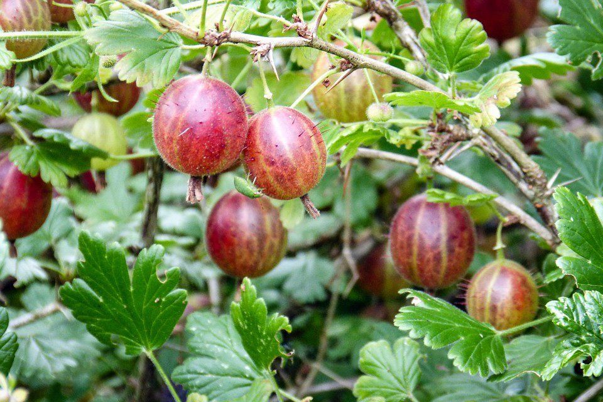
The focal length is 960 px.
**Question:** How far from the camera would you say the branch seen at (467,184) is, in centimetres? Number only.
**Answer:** 25.3

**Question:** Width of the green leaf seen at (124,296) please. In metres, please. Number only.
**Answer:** 0.027

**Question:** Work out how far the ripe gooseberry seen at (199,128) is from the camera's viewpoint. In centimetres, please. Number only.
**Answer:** 20.0

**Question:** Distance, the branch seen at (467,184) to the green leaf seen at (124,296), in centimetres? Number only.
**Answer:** 9.3

